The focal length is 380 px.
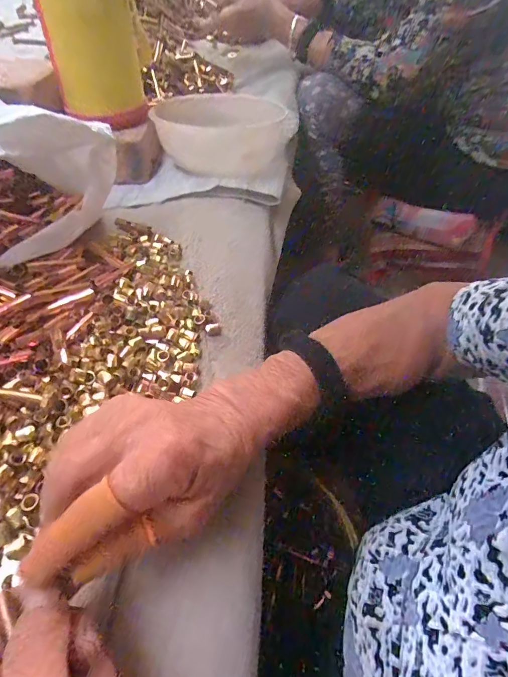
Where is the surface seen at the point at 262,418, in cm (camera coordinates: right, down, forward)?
(0.5, 5.0, 24.0)

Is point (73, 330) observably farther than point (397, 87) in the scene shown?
No

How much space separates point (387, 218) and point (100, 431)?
0.81m

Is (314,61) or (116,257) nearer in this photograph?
(116,257)

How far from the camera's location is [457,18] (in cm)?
58.9

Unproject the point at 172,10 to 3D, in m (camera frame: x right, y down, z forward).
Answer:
(-0.158, -0.641, 0.751)

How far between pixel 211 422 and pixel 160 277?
18.1 centimetres

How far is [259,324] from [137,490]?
0.689 feet

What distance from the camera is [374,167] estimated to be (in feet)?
2.50

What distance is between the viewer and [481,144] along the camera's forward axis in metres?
0.72

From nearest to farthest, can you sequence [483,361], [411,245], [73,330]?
[483,361], [73,330], [411,245]

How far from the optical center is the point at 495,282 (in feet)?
0.90

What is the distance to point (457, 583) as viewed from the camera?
0.23m

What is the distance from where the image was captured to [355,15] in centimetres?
91.9

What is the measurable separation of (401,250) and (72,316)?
0.80 metres

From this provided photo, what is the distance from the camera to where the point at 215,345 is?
32.8cm

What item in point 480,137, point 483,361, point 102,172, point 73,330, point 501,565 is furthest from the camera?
point 480,137

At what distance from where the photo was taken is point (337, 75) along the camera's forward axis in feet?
2.14

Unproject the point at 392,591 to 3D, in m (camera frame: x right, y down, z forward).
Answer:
(0.100, 0.183, 0.277)

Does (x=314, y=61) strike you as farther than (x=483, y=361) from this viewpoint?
Yes

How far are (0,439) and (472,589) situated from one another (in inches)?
11.78

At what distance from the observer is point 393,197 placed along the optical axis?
810mm

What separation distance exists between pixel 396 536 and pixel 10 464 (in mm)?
281
